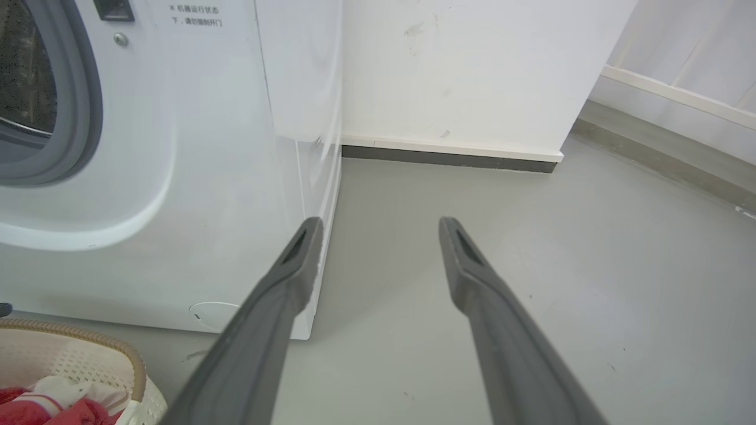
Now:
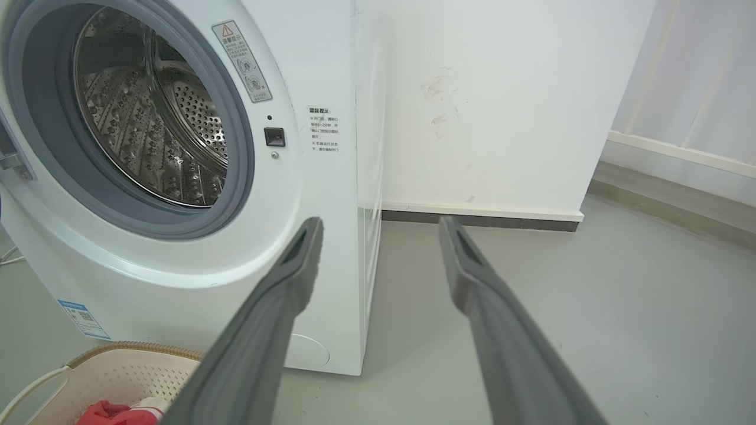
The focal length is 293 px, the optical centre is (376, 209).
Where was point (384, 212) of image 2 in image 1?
[344, 148]
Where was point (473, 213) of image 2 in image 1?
[446, 151]
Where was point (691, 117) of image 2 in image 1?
[686, 52]
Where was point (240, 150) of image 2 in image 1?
[62, 36]
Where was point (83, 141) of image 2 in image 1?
out of view
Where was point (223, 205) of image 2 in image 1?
[66, 134]
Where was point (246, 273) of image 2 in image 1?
[132, 232]
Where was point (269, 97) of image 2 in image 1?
out of view
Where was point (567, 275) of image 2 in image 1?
[542, 221]
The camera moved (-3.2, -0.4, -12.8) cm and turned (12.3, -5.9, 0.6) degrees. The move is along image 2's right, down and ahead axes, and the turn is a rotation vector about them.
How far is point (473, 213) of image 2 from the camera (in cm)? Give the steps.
Match in image 1: (446, 151)
Lens distortion: small
With the camera's turn undone = (446, 151) rotated by (-12.3, 5.9, -0.6) degrees = (477, 213)
Disparity in x = 477 - 473 = 4 px, too small to triangulate
Depth ~ 101.0 cm
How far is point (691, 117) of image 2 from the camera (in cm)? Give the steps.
Match in image 1: (686, 52)
Lens distortion: too large to triangulate
Depth ~ 111.6 cm
